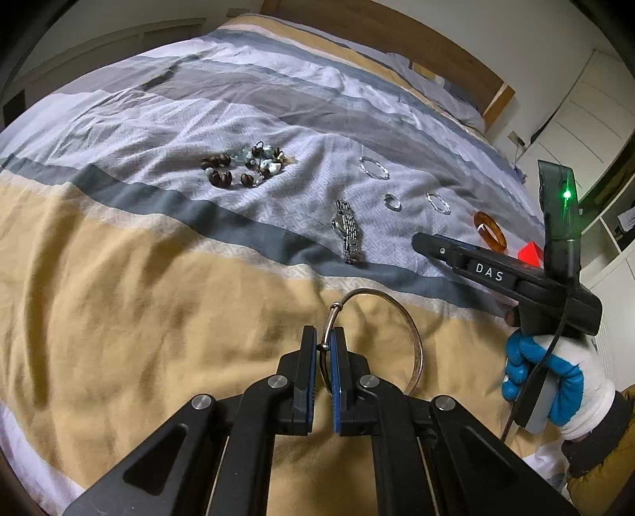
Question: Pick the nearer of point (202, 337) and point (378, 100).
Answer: Point (202, 337) is the nearer one.

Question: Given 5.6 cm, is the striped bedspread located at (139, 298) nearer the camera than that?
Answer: No

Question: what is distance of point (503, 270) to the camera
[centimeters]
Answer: About 12.1 cm from the camera.

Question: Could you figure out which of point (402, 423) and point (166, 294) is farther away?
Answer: point (166, 294)

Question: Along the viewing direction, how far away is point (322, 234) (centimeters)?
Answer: It's about 17.8 cm away.

